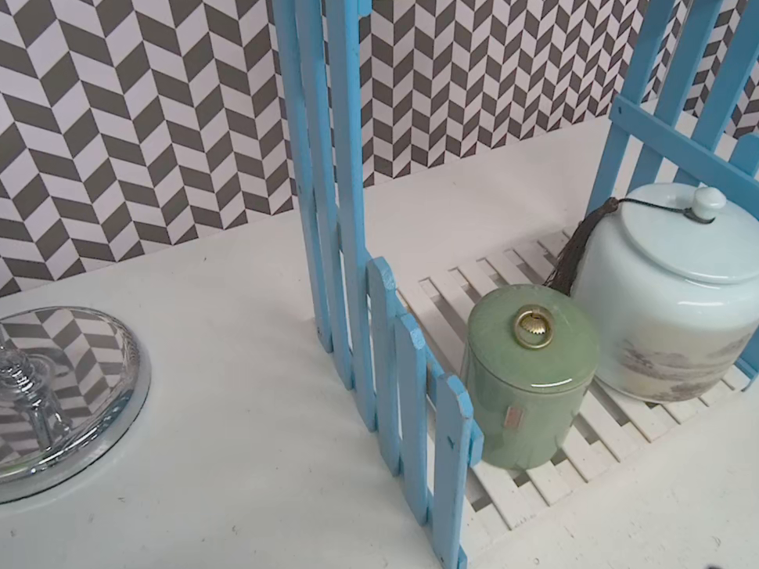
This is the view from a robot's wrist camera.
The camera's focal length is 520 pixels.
<question>Give me the width of the small sage green canister, please.</question>
<answer>around 7.3 centimeters</answer>
<question>Say the depth of the small sage green canister.</question>
<answer>around 31.5 centimeters</answer>
